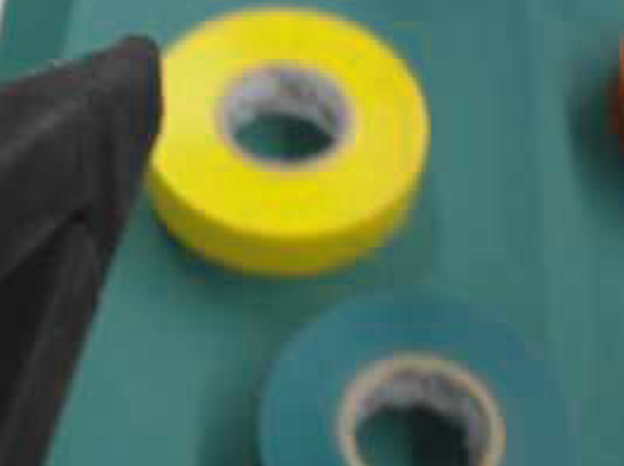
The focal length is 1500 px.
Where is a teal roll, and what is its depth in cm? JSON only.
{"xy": [312, 422], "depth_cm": 33.0}
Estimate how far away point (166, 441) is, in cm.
34.2
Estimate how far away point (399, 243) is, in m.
0.388
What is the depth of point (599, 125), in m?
0.423
